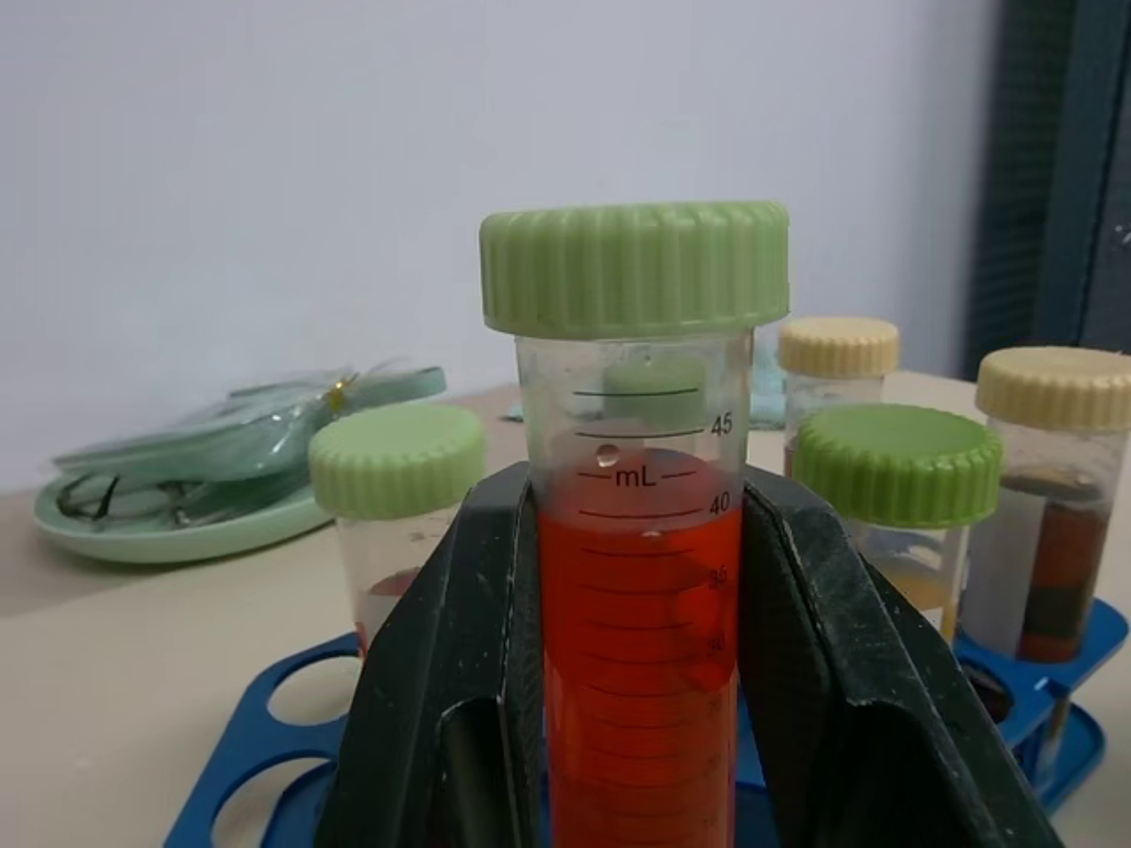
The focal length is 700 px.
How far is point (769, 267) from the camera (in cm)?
6.9
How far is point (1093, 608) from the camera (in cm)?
18.6
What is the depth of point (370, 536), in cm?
14.3
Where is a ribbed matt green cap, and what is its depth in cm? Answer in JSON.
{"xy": [394, 460], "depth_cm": 13.6}
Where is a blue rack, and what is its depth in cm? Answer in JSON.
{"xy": [257, 741], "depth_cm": 16.7}
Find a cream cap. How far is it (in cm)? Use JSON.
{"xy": [1073, 389], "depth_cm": 15.7}
